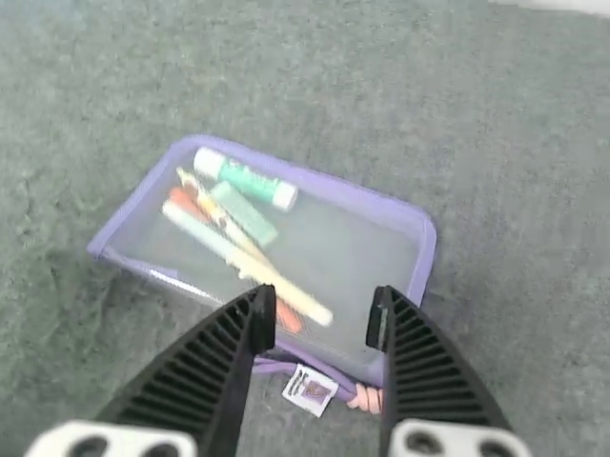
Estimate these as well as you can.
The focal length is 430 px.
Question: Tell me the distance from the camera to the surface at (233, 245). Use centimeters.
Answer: 31.7 cm

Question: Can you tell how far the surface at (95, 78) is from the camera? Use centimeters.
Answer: 37.4 cm

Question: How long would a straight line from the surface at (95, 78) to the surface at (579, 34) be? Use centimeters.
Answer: 46.4 cm

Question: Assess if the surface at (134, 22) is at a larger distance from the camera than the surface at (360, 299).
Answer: Yes

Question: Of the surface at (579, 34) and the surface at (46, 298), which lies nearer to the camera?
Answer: The surface at (46, 298)

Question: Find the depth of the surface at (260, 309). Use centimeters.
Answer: 11.8 cm

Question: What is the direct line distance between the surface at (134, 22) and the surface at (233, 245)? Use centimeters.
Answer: 24.9 cm

